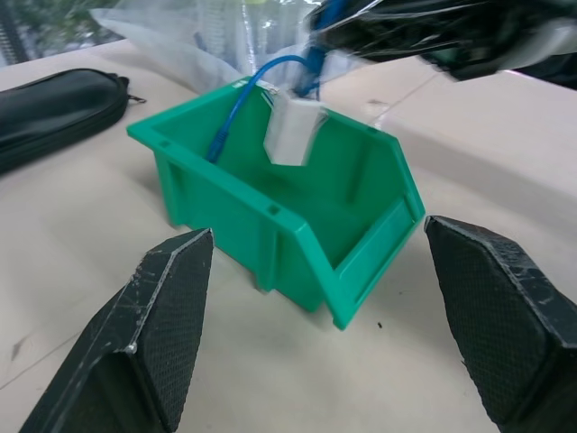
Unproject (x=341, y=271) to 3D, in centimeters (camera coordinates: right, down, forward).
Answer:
(2.8, 2.9, 19.0)

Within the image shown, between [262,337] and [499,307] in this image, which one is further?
[262,337]

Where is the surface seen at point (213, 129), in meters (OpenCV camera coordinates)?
(-0.058, -0.069, 0.276)

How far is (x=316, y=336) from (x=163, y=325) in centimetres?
16.5

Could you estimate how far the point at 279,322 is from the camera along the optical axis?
0.732 ft

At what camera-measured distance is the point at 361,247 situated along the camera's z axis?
0.199 metres

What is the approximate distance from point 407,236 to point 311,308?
3.08 inches

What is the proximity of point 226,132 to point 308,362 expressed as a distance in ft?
0.593

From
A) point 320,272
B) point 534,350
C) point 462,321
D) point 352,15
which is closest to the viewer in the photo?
point 534,350

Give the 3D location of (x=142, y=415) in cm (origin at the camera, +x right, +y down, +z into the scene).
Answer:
(-2.6, 3.5, 6.2)

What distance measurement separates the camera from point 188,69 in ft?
1.324

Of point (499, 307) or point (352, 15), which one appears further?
point (352, 15)

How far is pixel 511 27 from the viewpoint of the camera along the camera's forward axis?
135 mm

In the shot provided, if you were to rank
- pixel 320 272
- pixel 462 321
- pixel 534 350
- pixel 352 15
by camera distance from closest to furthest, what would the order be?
pixel 534 350 → pixel 462 321 → pixel 352 15 → pixel 320 272

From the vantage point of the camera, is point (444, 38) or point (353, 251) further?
point (353, 251)

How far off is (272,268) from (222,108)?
134 millimetres

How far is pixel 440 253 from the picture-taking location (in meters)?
0.093

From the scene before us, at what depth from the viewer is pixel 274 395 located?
0.187 m

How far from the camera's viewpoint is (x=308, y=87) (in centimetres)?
16.9

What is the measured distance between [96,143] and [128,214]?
136mm

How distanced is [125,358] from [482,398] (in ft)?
0.233

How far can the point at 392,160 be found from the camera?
0.787 ft

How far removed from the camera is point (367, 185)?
0.864 feet
